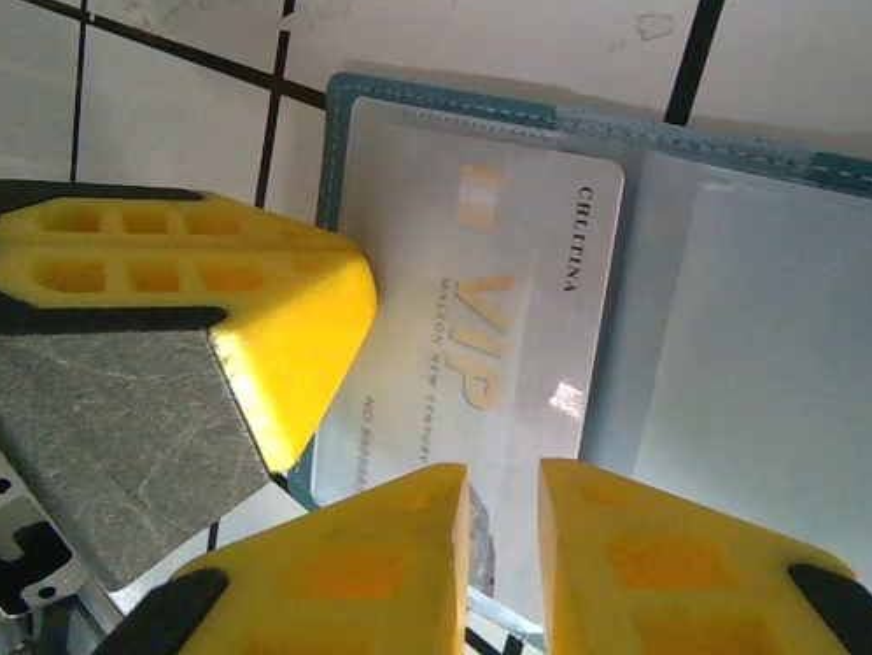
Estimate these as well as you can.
[request] how should u move the fingers to reach the credit card at (484, 235) (side, height, depth)
I need it in inches. Number only. Use signs: + is right and up and forward.
[reply] (-0.1, +0.7, +1.8)
[request] The gripper should point straight at the card holder at (823, 335). How far must it move in each in-plane direction (inches)? Number only. Count right and up as positive.
[reply] (+1.8, +0.7)
[request] How far in the gripper's pointing direction does the card holder at (823, 335) lie beyond the fingertips (inches)? Number only.
[reply] 0.5
